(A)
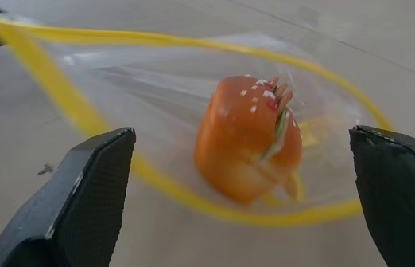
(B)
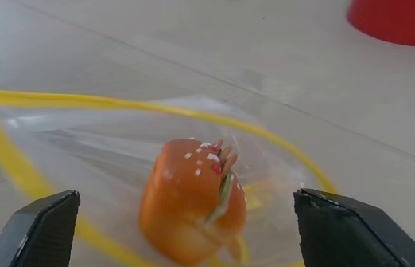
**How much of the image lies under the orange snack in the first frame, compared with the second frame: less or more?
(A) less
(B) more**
(B)

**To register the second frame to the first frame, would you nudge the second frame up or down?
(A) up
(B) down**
(A)

